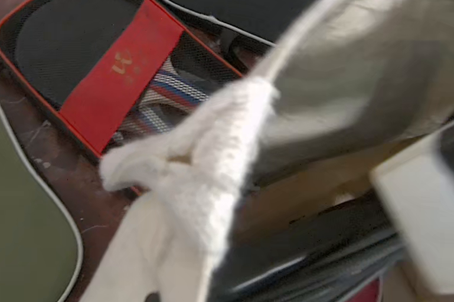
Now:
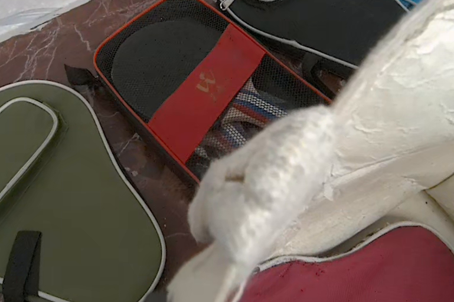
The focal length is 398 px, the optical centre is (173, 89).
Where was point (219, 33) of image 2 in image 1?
[135, 8]
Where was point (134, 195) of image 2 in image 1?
[46, 190]
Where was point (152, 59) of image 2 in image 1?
[62, 38]
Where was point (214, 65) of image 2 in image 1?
[129, 44]
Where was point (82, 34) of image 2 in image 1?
out of view
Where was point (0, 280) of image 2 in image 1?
out of view
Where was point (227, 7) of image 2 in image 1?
out of view
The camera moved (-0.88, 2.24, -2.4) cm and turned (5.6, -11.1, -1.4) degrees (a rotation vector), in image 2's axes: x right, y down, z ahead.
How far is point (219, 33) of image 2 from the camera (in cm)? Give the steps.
Match in image 1: (135, 8)
Lens distortion: small, but non-square pixels can throw off triangulation
Estimated depth ≈ 49.0 cm
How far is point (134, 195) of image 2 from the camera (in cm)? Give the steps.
Match in image 1: (46, 190)
Lens distortion: small, but non-square pixels can throw off triangulation
Estimated depth ≈ 38.6 cm
